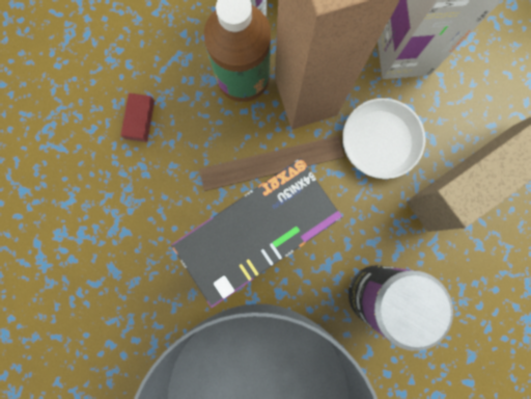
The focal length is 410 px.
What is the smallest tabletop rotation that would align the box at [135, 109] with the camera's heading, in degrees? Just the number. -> 8
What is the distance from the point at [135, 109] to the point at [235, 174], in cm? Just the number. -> 13.7
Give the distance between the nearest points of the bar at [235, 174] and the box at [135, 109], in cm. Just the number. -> 7.0
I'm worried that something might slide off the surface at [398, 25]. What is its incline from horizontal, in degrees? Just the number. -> 90
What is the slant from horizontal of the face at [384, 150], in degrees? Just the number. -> 0
